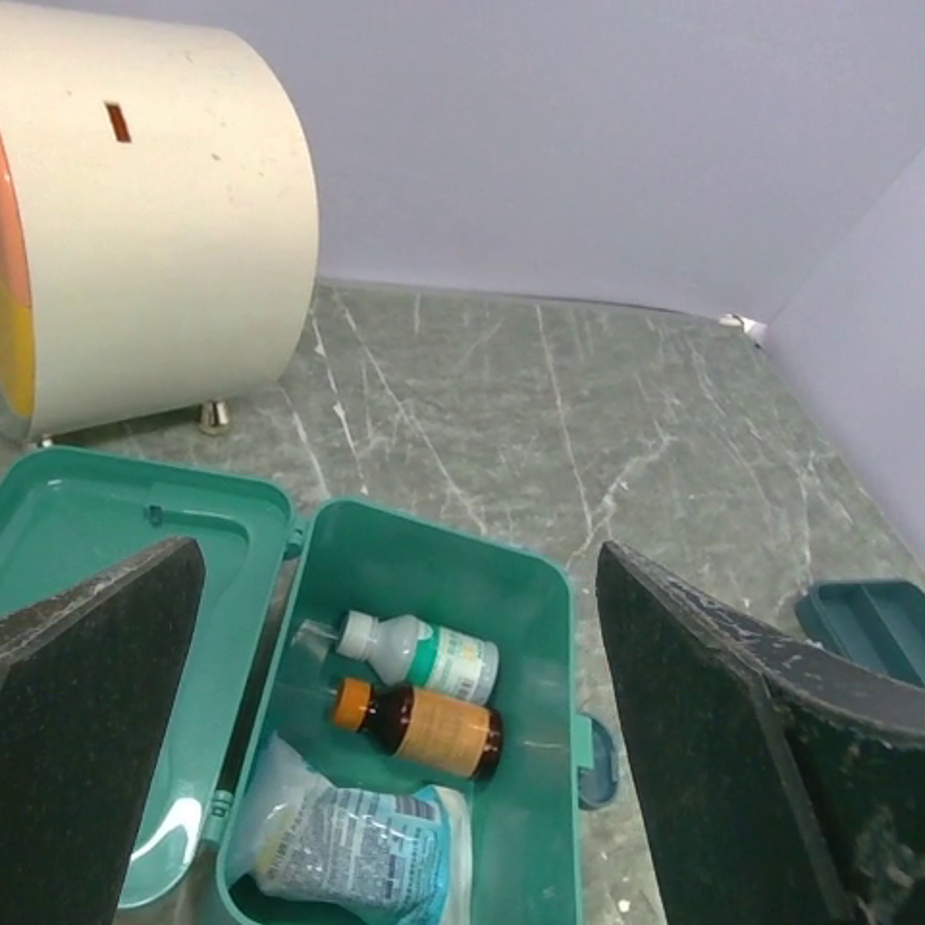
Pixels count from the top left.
How far ahead along the tool axis is the orange cap seen at (353, 698) from the TCP? Roughly is fine.
=> 98 mm
Please report the left/right offset of the medicine kit seen at (70, 511) from the gripper. Roughly is fine.
=> Left 199 mm
By how much, and which way, is the brown bottle seen at (424, 727) off to the side of the gripper? Roughly is fine.
=> Left 3 mm
What's the sideways correction so the jaws line up with the white bottle seen at (442, 660)? Roughly is fine.
=> Right 7 mm
How big is the sideways gap from the hand to the orange cap seen at (353, 698), and which way? Roughly is fine.
=> Left 45 mm
